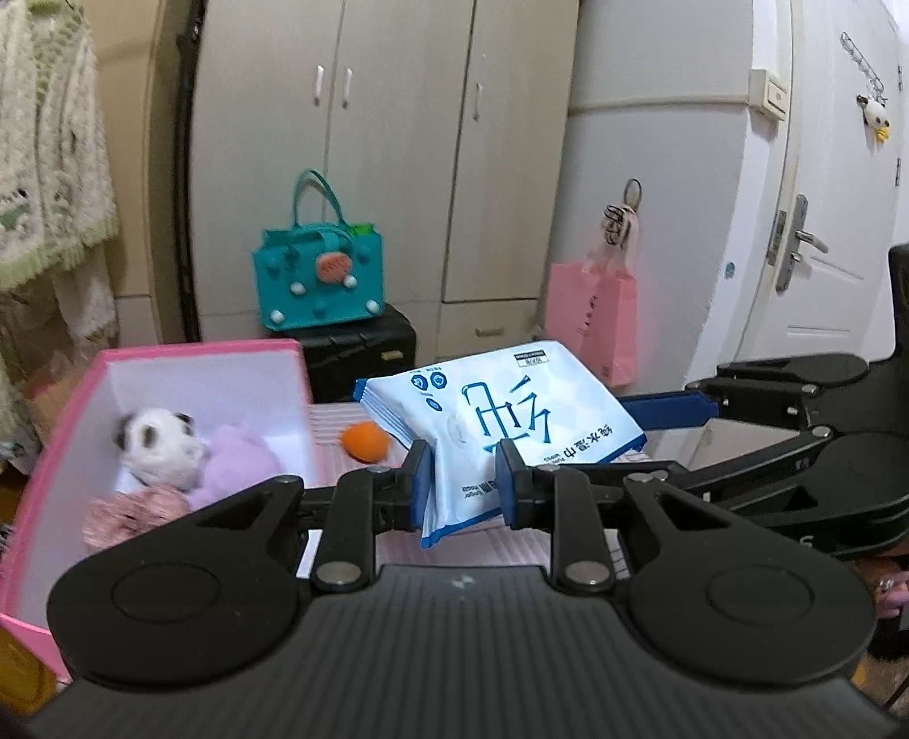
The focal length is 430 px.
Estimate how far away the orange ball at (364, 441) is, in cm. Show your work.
True size ≈ 4.6 cm
Endpoints: (348, 427), (384, 457)
Size in pixels = √((384 − 348)² + (457 − 427)²) = 47 px
Distance = focal length × true size / size in pixels = 430 × 4.6 / 47 = 42.1 cm
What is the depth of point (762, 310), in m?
0.787
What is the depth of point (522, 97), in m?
1.081
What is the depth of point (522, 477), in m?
0.115
